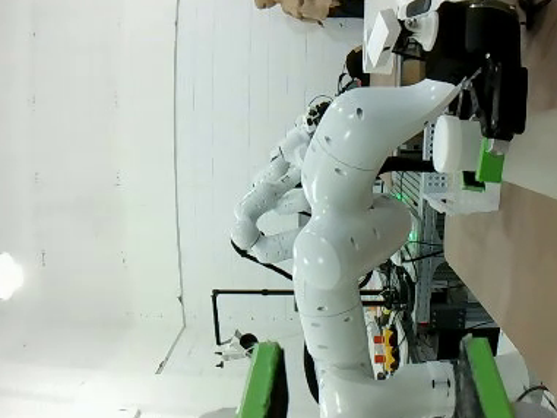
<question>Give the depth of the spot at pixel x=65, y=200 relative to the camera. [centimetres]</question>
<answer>412.8 cm</answer>
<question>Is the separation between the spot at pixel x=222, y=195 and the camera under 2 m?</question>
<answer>No</answer>
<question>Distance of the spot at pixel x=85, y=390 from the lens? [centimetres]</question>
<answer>332.1 cm</answer>
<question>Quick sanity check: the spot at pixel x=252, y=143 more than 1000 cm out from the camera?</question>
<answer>No</answer>
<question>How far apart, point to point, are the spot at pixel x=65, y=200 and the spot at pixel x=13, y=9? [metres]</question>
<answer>1.652 m</answer>
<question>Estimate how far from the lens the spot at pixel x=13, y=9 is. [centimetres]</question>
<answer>379.2 cm</answer>
